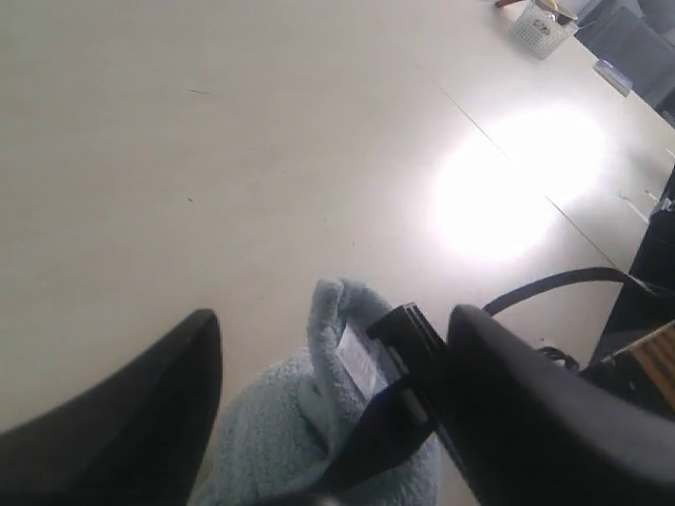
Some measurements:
The z-distance from the camera to the small basket near (543,26) is 1.54 meters.
The distance between the lens and the pale table near (211,157) is 0.46 meters.
Comparing how far point (161,281) and point (162,134) are from the camera, the nearer is point (161,281).
Looking at point (557,67) and point (92,148), the camera sits closer to point (92,148).
The camera is separated from point (41,122) by 0.39 meters.
distance from the pale table near (211,157) to the small basket near (543,26) is roughly 1.40 meters
Point (92,148) lies at a distance from point (407,280) of about 0.30 meters.
